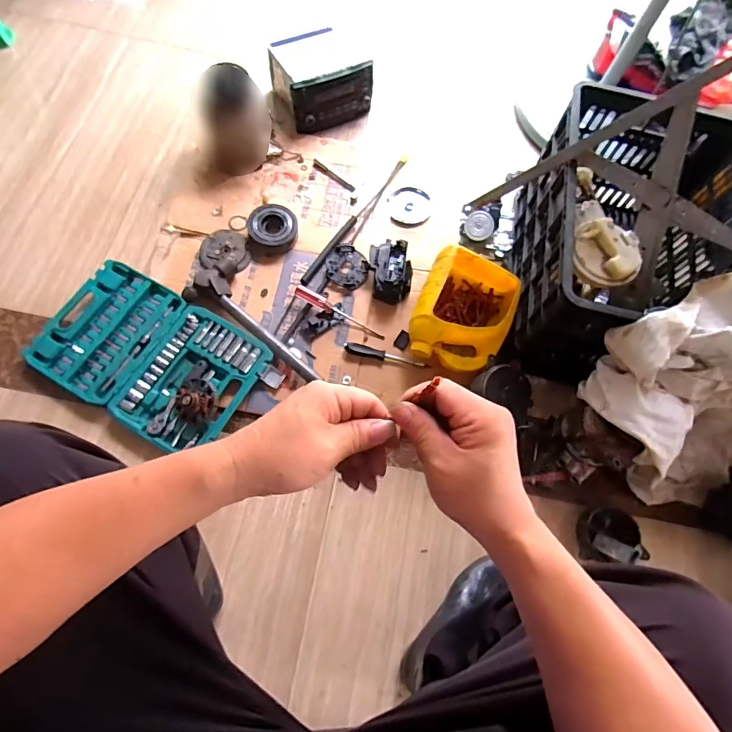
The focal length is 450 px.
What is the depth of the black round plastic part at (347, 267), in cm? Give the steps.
Edges: (330, 254), (363, 284)
Physical size across the view ~ 9.4 cm
Size in pixels = sqrt((363 - 330)**2 + (284 - 254)**2) = 45 px
Depth = focal length * physical size / size in pixels = 450 * 9.4 / 45 = 94.0 cm
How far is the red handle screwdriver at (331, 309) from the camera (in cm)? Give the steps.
Edges: (295, 286), (382, 340)
Physical size across the view ~ 20.5 cm
Size in pixels = sqrt((382 - 295)**2 + (340 - 286)**2) = 102 px
Depth = focal length * physical size / size in pixels = 450 * 20.5 / 102 = 90.4 cm
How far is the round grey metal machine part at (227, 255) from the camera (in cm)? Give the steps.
Edges: (197, 255), (251, 255)
Physical size across the view ~ 11.1 cm
Size in pixels = 251 - 197 = 54 px
Depth = focal length * physical size / size in pixels = 450 * 11.1 / 54 = 92.5 cm
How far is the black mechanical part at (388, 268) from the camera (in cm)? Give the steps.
Edges: (388, 239), (395, 305)
Physical size across the view ~ 13.6 cm
Size in pixels = sqrt((395 - 388)**2 + (305 - 239)**2) = 66 px
Depth = focal length * physical size / size in pixels = 450 * 13.6 / 66 = 92.7 cm
